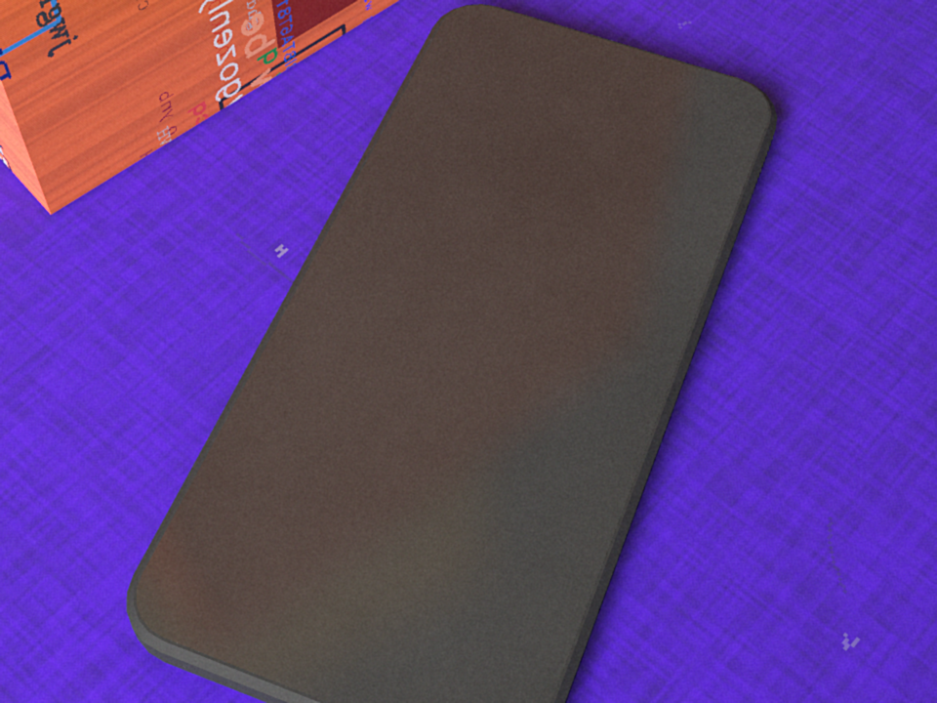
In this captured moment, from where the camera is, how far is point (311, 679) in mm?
247

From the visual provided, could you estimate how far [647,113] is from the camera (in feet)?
1.018

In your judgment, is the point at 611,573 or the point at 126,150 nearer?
the point at 611,573

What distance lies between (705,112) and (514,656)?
0.124 metres

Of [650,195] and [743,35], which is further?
[743,35]

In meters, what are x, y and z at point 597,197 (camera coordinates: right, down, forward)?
(0.026, -0.030, 0.299)

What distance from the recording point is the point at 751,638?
26.0cm

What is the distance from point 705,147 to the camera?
306mm

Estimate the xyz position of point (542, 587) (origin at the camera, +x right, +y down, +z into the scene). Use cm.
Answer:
(1.2, 4.0, 25.6)

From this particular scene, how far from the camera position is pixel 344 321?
28.3 cm

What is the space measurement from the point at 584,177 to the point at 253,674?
11.8 centimetres

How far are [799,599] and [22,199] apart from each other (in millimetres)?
172

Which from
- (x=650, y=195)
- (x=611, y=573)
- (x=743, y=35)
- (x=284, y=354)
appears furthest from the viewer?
(x=743, y=35)

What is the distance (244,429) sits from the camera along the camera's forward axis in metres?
0.271

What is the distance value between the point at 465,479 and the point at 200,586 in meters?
0.049

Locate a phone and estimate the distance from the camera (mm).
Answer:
[463,380], 277 mm

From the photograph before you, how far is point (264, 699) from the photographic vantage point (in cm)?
25.0

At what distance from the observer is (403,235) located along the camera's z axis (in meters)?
0.293
